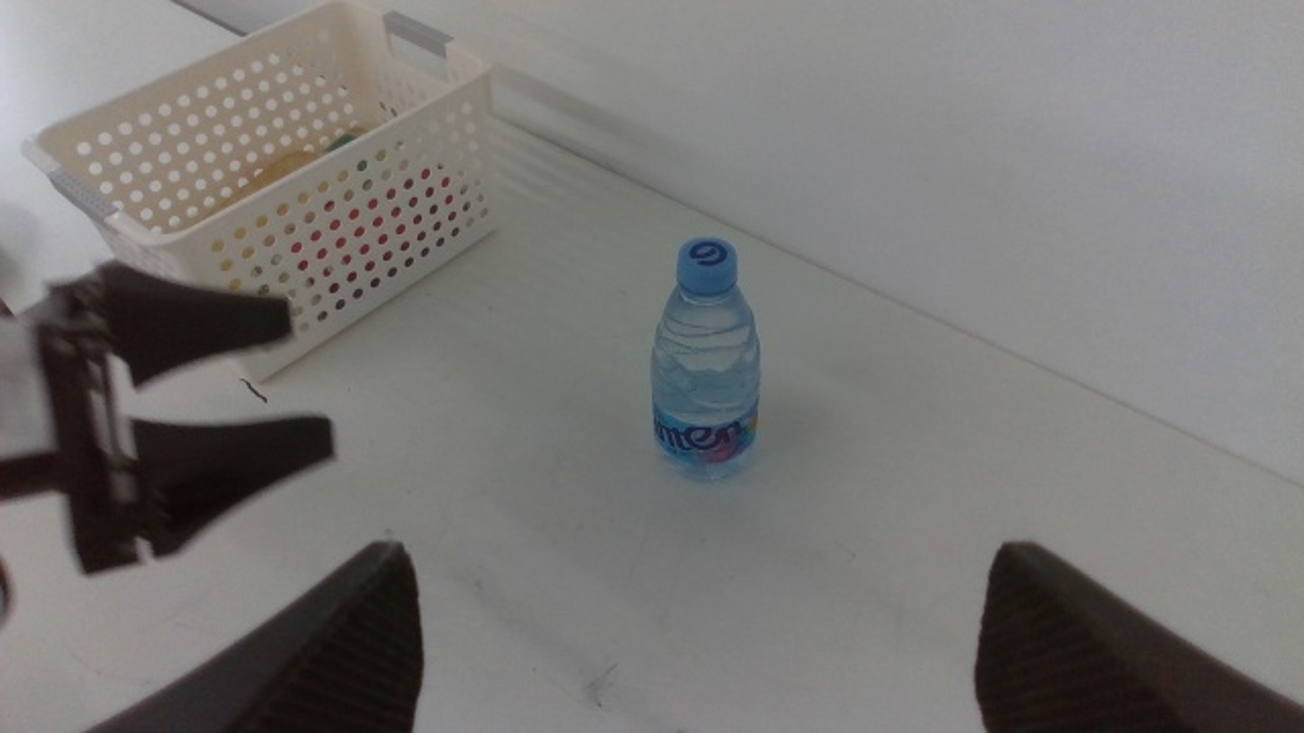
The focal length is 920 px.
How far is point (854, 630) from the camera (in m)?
0.510
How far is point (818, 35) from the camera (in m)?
0.599
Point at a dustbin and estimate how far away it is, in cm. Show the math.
Pixel: (424, 127)
Endpoints: (217, 53), (381, 301)
Size in pixels = √((381 − 217)² + (301 − 53)²) = 297 px
Actual size ≈ 21.0 cm
Depth = focal length × actual size / size in pixels = 920 × 21.0 / 297 = 65.1 cm
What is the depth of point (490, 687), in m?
0.490
